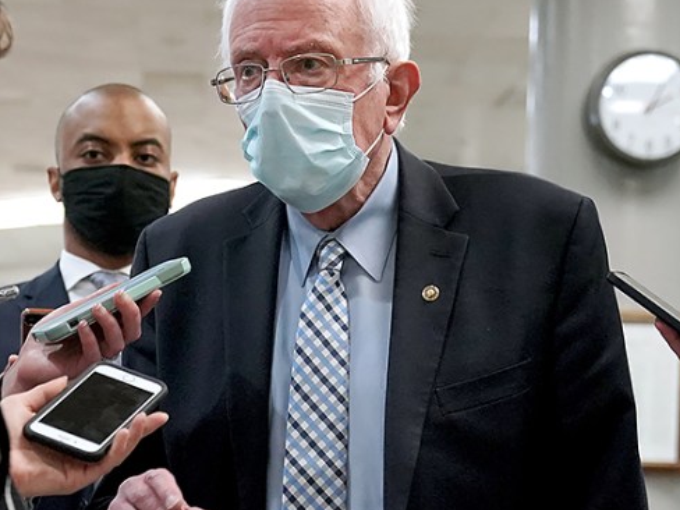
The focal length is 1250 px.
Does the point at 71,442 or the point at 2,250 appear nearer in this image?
the point at 71,442

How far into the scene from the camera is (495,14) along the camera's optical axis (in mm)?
7654

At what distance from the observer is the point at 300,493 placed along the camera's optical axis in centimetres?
185

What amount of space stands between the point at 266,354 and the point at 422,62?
6841 millimetres

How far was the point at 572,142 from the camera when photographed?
478 cm

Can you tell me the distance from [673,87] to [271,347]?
124 inches

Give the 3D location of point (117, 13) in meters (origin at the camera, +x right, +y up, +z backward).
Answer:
(-1.32, 1.44, -7.40)

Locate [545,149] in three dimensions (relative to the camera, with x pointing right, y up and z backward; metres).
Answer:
(0.77, 0.40, -4.81)

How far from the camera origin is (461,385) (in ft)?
6.13

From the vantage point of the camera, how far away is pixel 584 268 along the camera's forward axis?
6.41ft

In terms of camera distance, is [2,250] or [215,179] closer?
[215,179]

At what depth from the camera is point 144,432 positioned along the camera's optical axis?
4.70ft

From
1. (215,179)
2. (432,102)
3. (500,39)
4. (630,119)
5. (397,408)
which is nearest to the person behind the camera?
(397,408)

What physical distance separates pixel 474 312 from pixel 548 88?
3.01 meters

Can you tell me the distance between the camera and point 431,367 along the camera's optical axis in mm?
1872

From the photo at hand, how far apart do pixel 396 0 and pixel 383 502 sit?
0.88 metres

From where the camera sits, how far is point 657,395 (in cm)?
480

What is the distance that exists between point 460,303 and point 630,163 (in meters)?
2.96

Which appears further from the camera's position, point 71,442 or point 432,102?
point 432,102

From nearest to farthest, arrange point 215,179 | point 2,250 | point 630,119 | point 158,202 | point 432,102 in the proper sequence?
point 158,202, point 630,119, point 432,102, point 215,179, point 2,250

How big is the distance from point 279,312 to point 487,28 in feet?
20.2

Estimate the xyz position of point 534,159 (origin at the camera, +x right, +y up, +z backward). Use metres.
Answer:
(0.74, 0.36, -4.85)

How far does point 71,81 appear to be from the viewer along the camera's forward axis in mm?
8734
